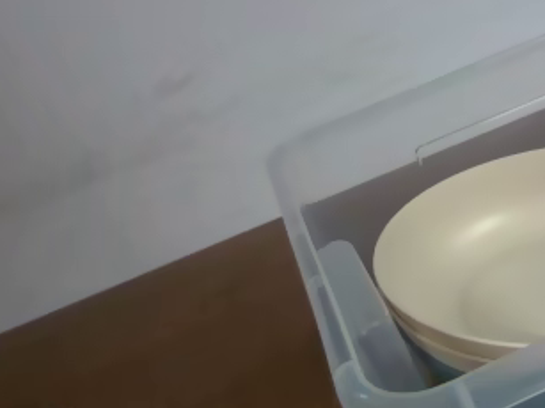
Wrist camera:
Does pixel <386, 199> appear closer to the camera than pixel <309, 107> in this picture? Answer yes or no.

Yes.

